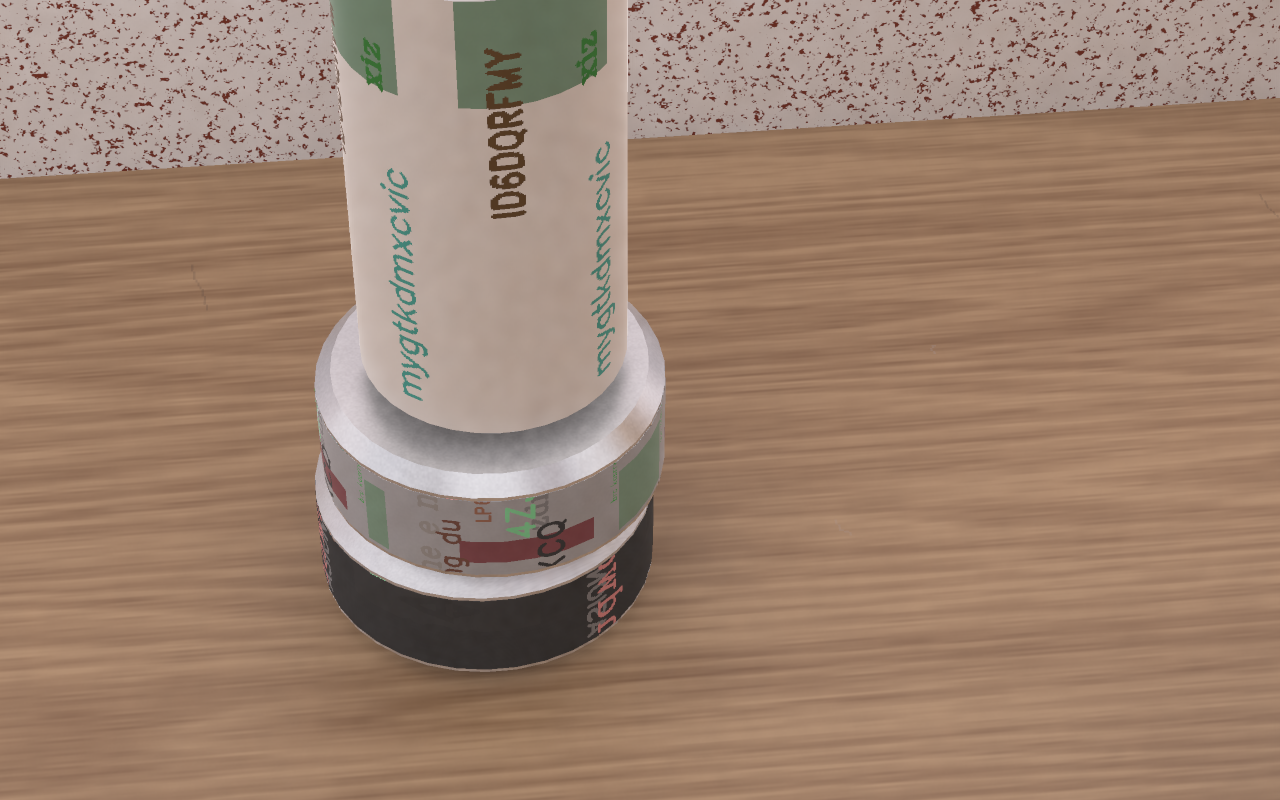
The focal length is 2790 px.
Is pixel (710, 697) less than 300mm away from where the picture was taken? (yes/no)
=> no
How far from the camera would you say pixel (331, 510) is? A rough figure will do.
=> In this image, the depth of pixel (331, 510) is roughly 689mm.
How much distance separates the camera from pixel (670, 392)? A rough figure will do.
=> From the viewpoint of this photo, pixel (670, 392) is 768mm away.
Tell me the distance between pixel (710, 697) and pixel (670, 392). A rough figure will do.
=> Taking depth into account, pixel (710, 697) and pixel (670, 392) are 109mm apart.
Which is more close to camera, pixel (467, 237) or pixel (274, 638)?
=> When pixel (467, 237) and pixel (274, 638) are compared by distance to the camera, the closer is pixel (467, 237).
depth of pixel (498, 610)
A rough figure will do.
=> From the viewpoint of this photo, pixel (498, 610) is 674mm away.
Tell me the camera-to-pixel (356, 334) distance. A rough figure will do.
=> From where the picture was taken, pixel (356, 334) is about 681mm away.
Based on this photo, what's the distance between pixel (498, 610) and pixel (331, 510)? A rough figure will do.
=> In the real scene, pixel (498, 610) and pixel (331, 510) are separated by 50mm, point to point.
